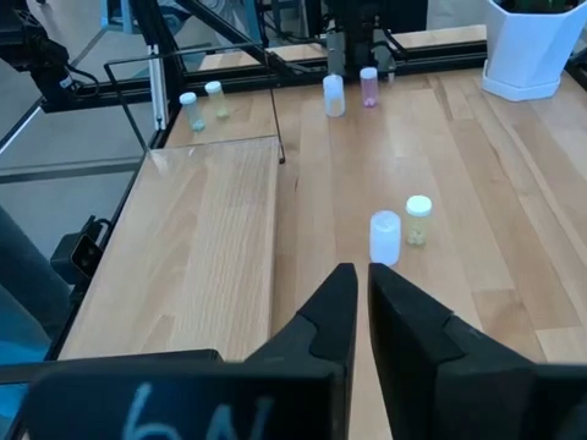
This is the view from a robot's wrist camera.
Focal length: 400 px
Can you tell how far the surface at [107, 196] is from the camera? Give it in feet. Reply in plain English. The picture puts the surface at [107, 196] at a depth of 6.7 feet.
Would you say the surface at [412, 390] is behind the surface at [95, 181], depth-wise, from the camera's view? no
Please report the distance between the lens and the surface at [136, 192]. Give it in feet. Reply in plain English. In camera coordinates, the surface at [136, 192] has a depth of 1.8 feet.
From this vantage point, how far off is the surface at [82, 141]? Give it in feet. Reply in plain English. From the lens, the surface at [82, 141] is about 8.1 feet away.
